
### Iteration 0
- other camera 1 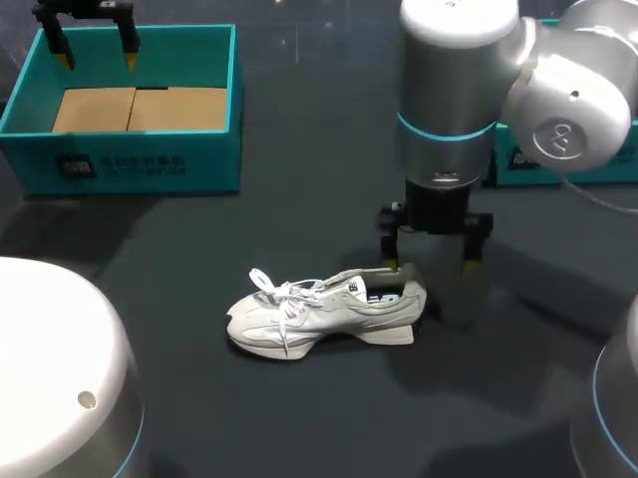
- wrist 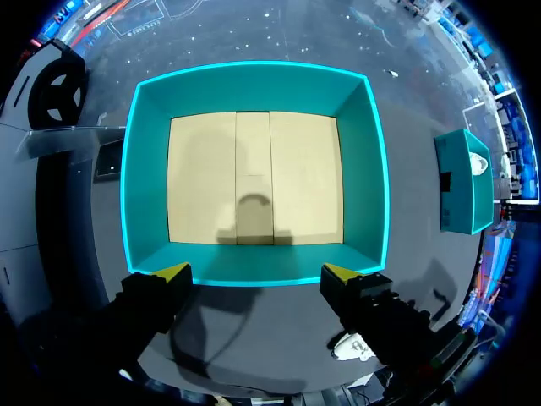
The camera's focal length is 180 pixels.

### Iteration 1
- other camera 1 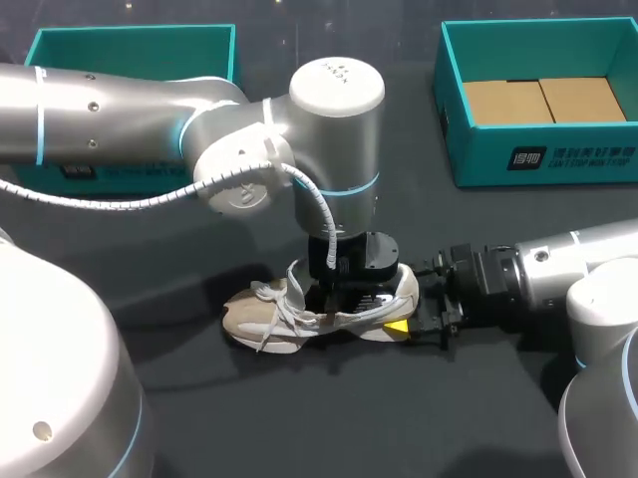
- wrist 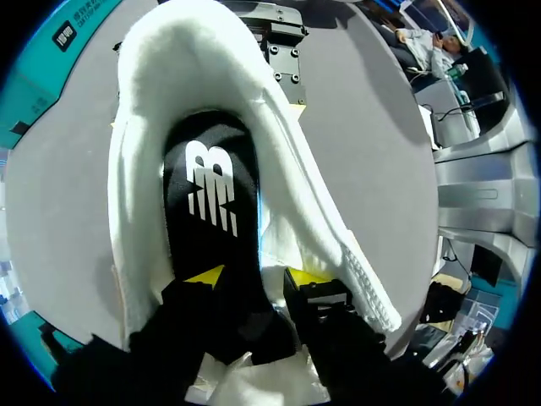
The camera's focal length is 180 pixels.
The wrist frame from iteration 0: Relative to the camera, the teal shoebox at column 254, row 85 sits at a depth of 0.242 m.
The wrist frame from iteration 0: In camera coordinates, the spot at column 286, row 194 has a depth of 0.333 m.
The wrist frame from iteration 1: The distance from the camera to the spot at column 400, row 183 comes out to 0.178 m.
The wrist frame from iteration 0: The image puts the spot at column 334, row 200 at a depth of 0.337 m.
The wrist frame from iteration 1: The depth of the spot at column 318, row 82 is 0.159 m.
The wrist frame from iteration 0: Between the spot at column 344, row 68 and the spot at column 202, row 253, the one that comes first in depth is the spot at column 202, row 253.
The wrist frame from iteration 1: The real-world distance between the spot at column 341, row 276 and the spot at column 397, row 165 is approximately 0.187 m.
